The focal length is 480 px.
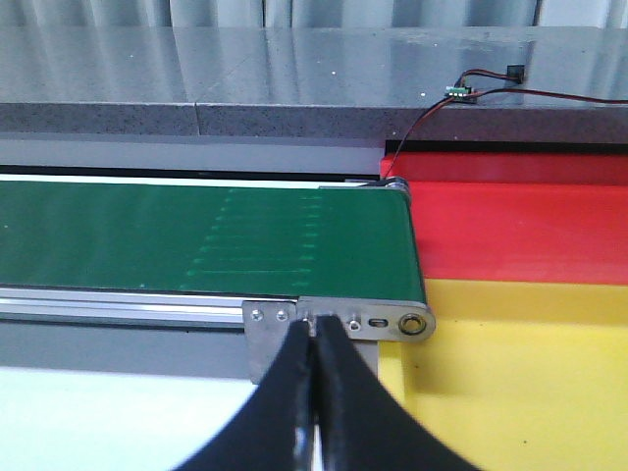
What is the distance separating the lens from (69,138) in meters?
0.60

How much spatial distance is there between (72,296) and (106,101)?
0.34 meters

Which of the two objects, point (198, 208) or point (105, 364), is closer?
point (105, 364)

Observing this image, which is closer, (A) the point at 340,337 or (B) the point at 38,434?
(A) the point at 340,337

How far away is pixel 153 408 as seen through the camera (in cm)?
30.8

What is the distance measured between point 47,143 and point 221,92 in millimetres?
228

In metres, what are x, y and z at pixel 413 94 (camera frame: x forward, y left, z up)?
(0.578, -0.122, 0.154)

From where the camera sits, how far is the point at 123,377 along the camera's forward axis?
332 mm

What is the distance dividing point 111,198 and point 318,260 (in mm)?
199

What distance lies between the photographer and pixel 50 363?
34.5cm

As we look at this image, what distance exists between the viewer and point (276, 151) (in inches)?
23.22

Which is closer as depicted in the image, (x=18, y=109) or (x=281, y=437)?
(x=281, y=437)

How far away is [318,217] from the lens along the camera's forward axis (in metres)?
0.38

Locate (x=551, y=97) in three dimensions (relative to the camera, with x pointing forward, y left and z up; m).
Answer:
(0.541, -0.267, 0.140)

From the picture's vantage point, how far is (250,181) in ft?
1.99

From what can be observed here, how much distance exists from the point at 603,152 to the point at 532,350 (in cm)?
32.1

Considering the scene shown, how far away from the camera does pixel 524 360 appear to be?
33.2 centimetres

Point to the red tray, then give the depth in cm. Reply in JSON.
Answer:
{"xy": [520, 221], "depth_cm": 49.4}

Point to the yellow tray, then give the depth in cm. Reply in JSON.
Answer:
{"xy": [510, 373], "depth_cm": 32.3}
